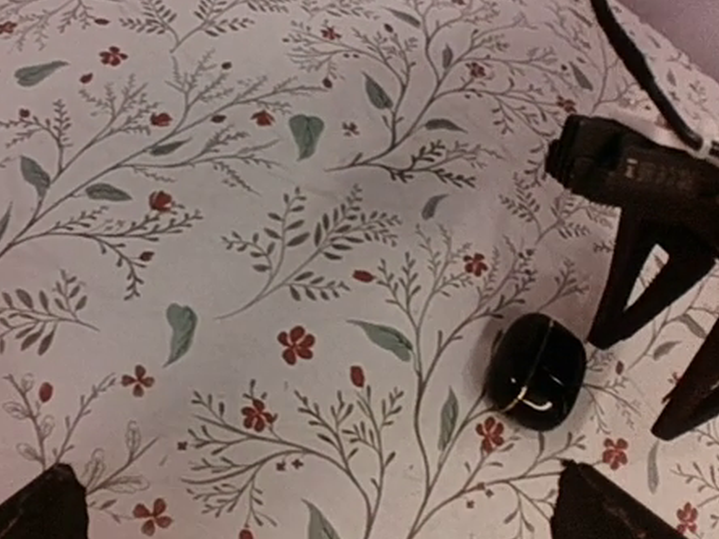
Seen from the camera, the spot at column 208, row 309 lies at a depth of 23.0 centimetres.
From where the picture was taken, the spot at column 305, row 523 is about 19.9 centimetres away.
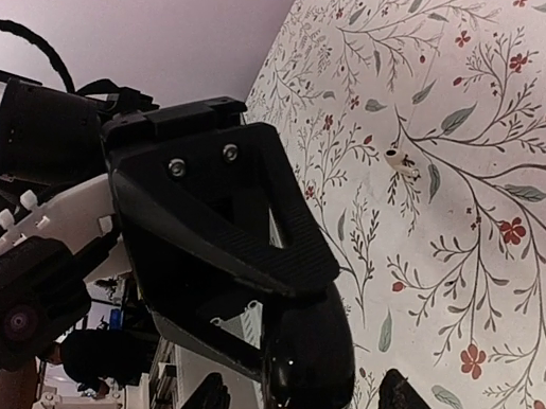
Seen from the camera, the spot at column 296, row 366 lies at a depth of 8.2 centimetres.
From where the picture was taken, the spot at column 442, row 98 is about 22.8 centimetres away.
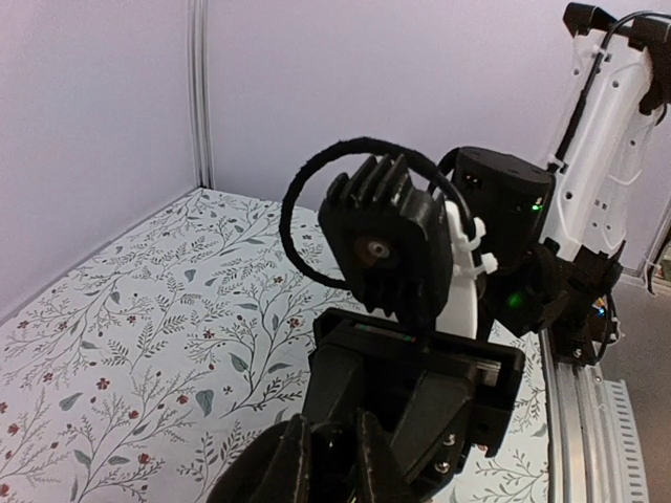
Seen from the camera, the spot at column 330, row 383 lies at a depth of 13.8 centimetres.
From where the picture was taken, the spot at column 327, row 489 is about 6.2 centimetres away.
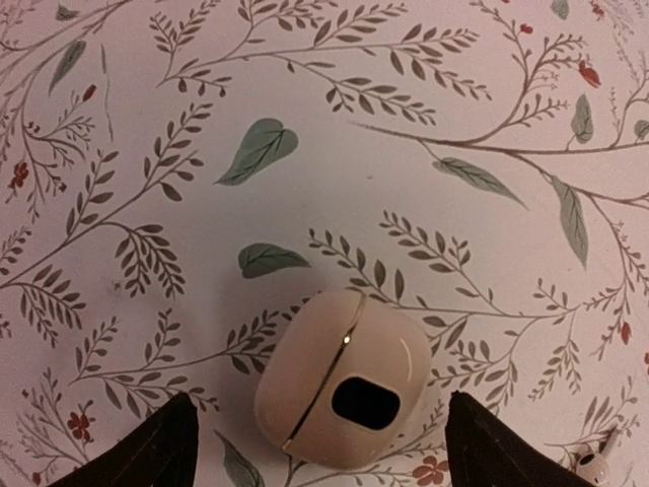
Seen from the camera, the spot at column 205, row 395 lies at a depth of 10.7 centimetres.
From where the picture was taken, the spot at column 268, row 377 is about 9.0 centimetres away.
